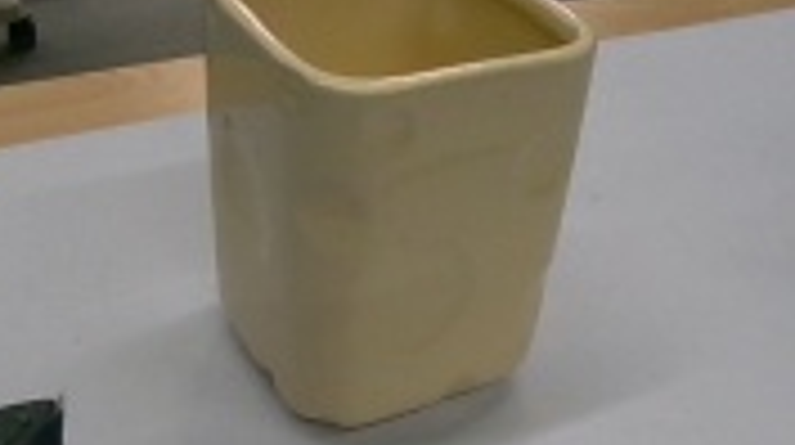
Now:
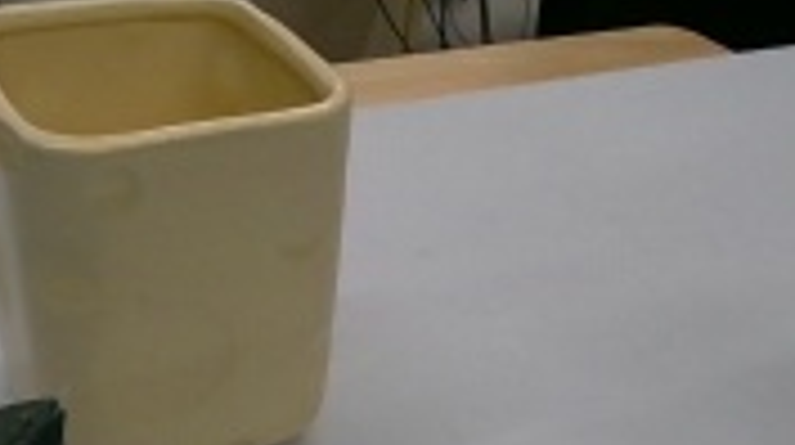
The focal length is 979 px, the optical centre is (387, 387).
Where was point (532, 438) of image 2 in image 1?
[730, 376]
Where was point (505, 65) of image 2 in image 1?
[637, 11]
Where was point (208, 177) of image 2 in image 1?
[472, 117]
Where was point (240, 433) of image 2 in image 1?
[461, 370]
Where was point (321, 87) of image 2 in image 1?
[563, 29]
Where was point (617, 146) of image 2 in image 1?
[771, 89]
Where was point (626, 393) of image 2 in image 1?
out of view
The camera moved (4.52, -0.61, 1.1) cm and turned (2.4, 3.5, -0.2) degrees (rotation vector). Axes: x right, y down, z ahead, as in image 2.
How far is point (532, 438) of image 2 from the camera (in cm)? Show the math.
In image 1: (730, 376)
Lens distortion: small
With the camera's turn undone = (730, 376) rotated by (-2.4, -3.5, 0.2) degrees = (664, 418)
Disparity in x = 664 - 532 = 132 px
Pixels from centre = 664 - 387 = 277 px
Depth = (focal length × move right - pixels from centre × move ahead) / disparity = (979 × 4.52 - 277 × 1.1) / 132 = (4425.08 - 304.7) / 132 = 4120.38 / 132 = 31.2 cm
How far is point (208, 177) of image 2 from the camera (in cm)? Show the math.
In image 1: (472, 117)
Lens distortion: small
With the camera's turn undone = (472, 117) rotated by (-2.4, -3.5, 0.2) degrees = (412, 162)
Disparity in x = 412 - 208 = 204 px
Pixels from centre = 412 - 387 = 25 px
Depth = (focal length × move right - pixels from centre × move ahead) / disparity = (979 × 4.52 - 25 × 1.1) / 204 = (4425.08 - 27.5) / 204 = 4397.58 / 204 = 21.6 cm
